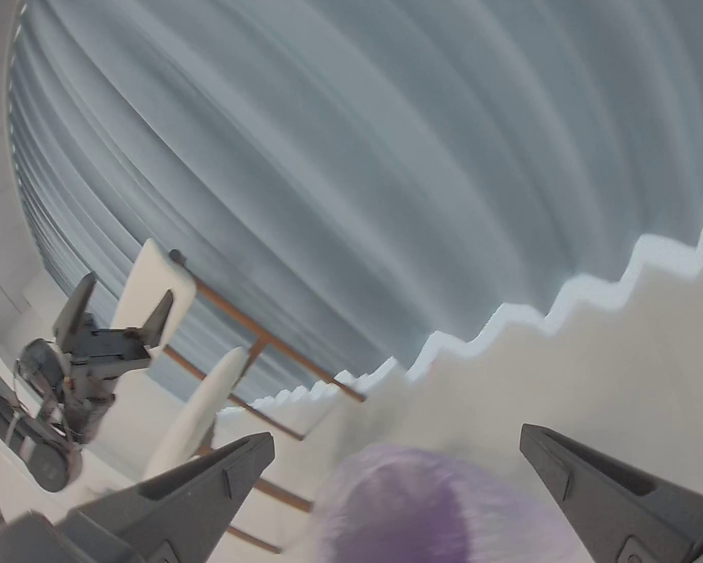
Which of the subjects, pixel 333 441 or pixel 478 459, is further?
pixel 333 441

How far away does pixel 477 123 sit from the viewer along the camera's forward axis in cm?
39.2

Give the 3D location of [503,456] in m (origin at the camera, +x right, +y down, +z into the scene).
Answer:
(0.269, 0.321, 0.367)

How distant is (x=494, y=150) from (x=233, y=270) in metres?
0.718

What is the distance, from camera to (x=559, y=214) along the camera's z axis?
404 mm

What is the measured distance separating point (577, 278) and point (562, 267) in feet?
0.227

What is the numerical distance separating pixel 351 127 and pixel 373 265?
339mm

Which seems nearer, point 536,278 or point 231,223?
point 536,278

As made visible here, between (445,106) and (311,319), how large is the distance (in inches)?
25.29

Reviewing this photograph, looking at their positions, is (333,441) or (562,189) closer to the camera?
(562,189)

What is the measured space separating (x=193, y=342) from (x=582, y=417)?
1430 mm

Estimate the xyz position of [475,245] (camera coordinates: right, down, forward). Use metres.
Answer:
(0.258, -0.080, 0.520)

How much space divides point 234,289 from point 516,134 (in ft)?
2.694

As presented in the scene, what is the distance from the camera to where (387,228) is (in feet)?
1.785

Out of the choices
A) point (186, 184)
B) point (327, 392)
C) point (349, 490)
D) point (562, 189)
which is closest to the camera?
point (349, 490)

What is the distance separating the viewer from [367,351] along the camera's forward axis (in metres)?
0.846

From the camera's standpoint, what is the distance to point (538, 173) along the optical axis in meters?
0.384

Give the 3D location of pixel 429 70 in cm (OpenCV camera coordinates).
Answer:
(11.3, -35.4, 36.4)

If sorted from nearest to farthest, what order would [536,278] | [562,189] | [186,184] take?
[562,189] → [536,278] → [186,184]

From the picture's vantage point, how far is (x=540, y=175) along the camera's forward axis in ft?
1.255

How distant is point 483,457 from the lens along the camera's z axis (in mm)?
398

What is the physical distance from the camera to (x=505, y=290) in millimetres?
555

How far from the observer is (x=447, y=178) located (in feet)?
1.381
